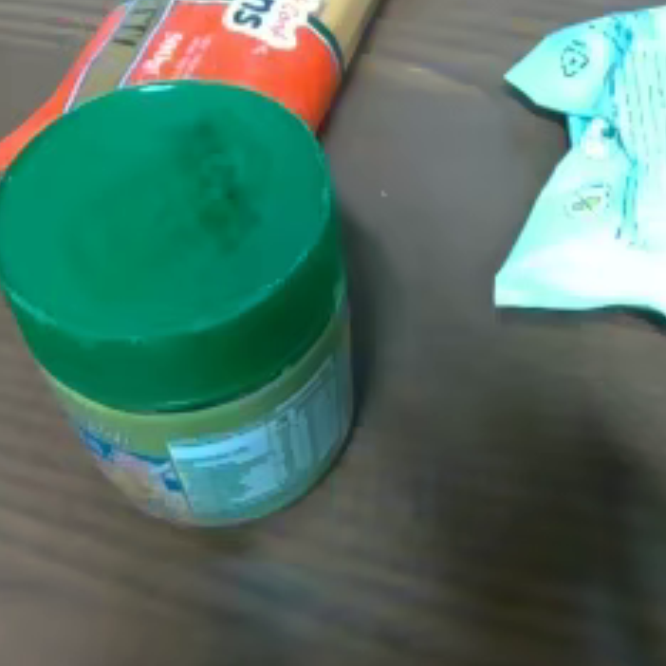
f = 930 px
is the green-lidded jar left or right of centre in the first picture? Left
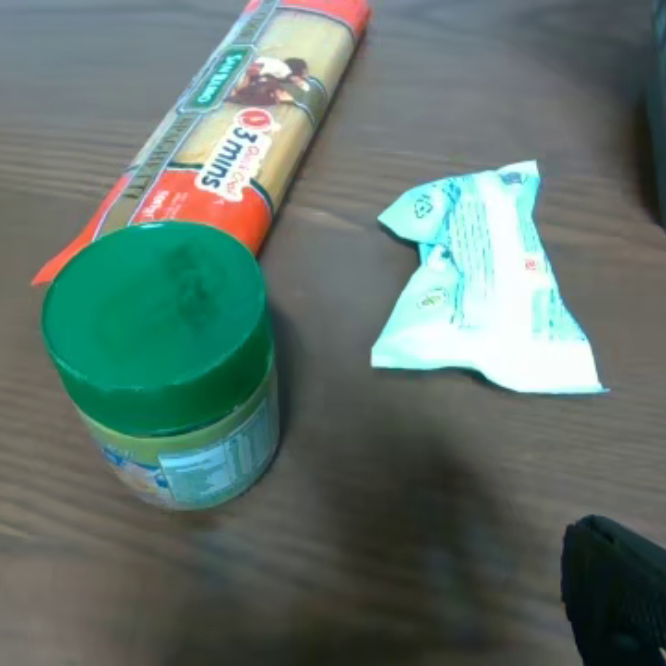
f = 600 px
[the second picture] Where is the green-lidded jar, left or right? Left
